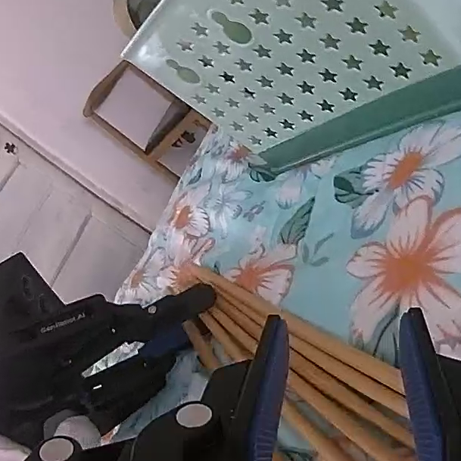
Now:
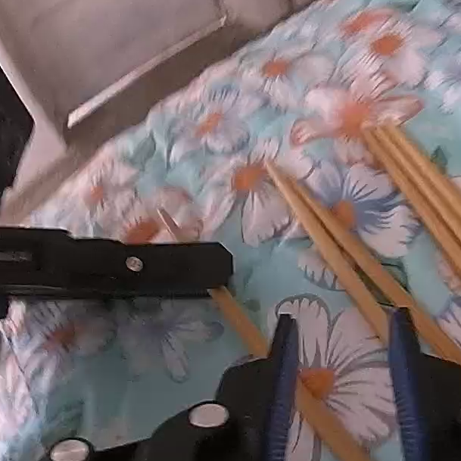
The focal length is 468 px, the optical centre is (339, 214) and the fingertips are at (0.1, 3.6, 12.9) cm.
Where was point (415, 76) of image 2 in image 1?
[204, 225]
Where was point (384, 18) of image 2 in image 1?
[181, 198]
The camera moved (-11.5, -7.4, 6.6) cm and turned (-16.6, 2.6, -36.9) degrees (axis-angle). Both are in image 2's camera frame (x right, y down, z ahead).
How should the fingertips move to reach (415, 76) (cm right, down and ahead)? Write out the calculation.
Match in image 1: (204, 225)
Lens distortion: small
Without the rotation = (204, 225) rotated by (16.6, -2.6, 36.9) degrees = (239, -4)
Parallax in x = 239 - 415 = -176 px
Pixels from centre = 239 - 339 = -100 px
Depth = (focal length * move right - pixels from centre * move ahead) / parallax = (468 * (-11.5) - (-100) * 6.6) / (-176) = (-5382 - (-660)) / (-176) = -4722 / (-176) = 26.8 cm
Right of the camera ~ 4.5 cm
Down from the camera ~ -8.2 cm
From the fingertips = (right, down, depth) - fingertips = (4.5, -8.2, 26.8) - (0.1, 3.6, 12.9) = (4.4, -11.8, 13.9) cm
Between the fingers? no
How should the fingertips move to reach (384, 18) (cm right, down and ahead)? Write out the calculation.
Match in image 1: (181, 198)
Lens distortion: large, but it has little effect on this depth
Without the rotation = (181, 198) rotated by (16.6, -2.6, 36.9) degrees = (235, -46)
Parallax in x = 235 - 384 = -149 px
Pixels from centre = 235 - 339 = -104 px
Depth = (focal length * move right - pixels from centre * move ahead) / parallax = (468 * (-11.5) - (-104) * 6.6) / (-149) = (-5382 - (-686.4)) / (-149) = -4695.6 / (-149) = 31.5 cm
Right of the camera ~ 3.2 cm
Down from the camera ~ -14.1 cm
From the fingertips = (right, down, depth) - fingertips = (3.2, -14.1, 31.5) - (0.1, 3.6, 12.9) = (3.1, -17.7, 18.6) cm
Between the fingers? no
